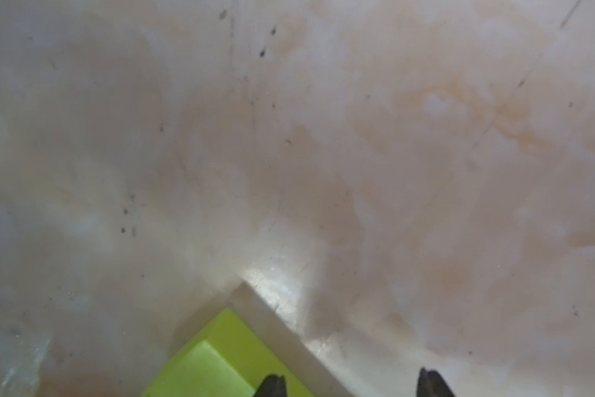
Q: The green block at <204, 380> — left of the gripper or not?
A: yes
